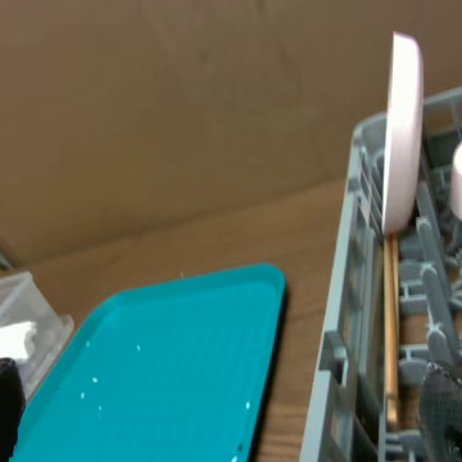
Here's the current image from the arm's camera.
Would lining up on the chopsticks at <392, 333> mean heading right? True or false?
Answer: True
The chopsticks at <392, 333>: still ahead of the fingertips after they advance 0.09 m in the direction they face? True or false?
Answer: True
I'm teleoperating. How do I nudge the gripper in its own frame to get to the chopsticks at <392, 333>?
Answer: Right 0.127 m, down 0.126 m, forward 0.177 m
